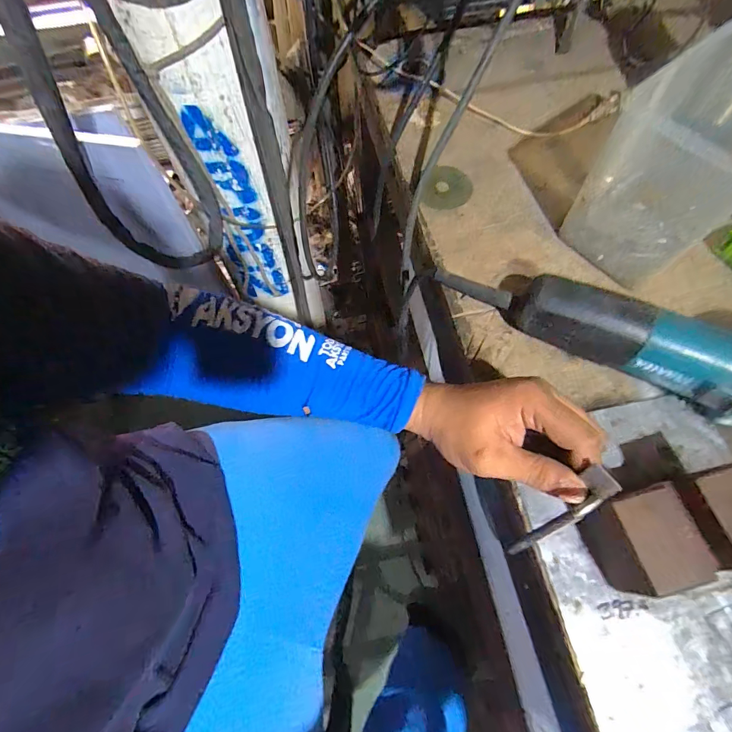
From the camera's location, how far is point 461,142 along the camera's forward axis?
510 millimetres

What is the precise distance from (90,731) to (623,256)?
0.57 metres

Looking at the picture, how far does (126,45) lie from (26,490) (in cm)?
51.5

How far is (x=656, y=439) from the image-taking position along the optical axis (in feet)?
1.15

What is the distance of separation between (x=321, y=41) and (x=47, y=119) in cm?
45.9

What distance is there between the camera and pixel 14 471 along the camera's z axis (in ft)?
0.72

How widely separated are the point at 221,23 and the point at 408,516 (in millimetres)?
1035

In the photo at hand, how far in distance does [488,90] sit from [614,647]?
62.6 cm

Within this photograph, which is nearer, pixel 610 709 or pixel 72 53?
pixel 610 709

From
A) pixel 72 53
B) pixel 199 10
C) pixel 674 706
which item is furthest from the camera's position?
pixel 72 53

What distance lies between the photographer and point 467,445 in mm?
286

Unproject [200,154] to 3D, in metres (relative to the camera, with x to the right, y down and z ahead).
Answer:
(-0.254, -0.325, 0.607)

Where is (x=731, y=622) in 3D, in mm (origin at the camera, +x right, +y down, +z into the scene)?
(270, 190, 292)

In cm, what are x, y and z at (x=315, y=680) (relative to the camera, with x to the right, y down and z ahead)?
(-5.3, 32.9, 41.4)

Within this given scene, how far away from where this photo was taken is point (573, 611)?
0.30 metres

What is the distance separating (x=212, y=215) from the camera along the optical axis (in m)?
0.69

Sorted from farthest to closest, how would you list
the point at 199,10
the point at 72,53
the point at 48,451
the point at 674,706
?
1. the point at 72,53
2. the point at 199,10
3. the point at 674,706
4. the point at 48,451

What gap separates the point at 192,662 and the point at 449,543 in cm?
74.7

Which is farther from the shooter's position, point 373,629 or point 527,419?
point 373,629

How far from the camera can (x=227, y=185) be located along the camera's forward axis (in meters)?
0.67

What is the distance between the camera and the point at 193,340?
11.92 inches

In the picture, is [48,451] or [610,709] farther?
[610,709]

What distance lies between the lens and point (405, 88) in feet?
1.82
